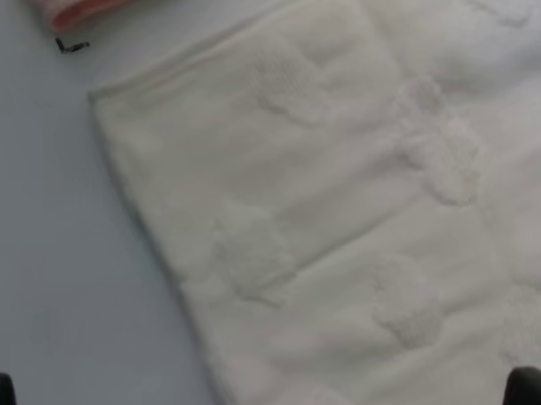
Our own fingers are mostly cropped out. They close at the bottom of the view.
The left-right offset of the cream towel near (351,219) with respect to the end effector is 4.2cm right.
